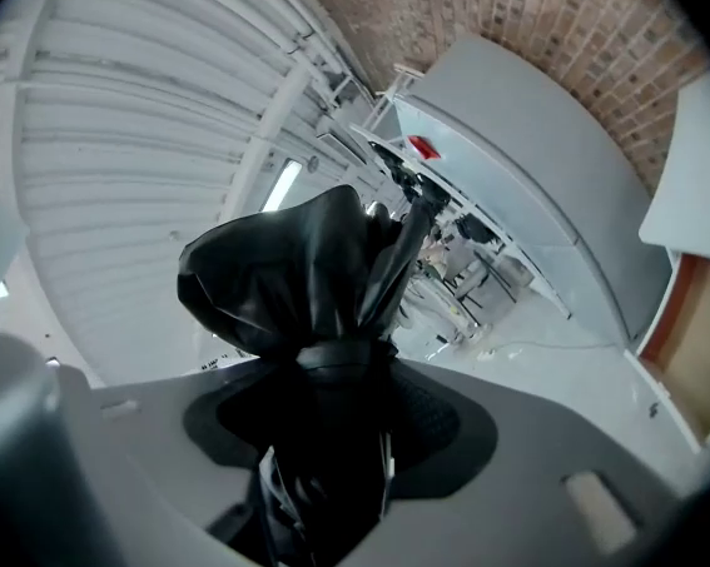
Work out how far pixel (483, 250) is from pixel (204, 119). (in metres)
2.94
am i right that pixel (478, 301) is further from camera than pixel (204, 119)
yep
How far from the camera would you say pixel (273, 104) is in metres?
1.18
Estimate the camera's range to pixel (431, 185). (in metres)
1.11
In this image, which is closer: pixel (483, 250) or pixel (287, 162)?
pixel (287, 162)
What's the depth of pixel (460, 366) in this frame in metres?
1.66
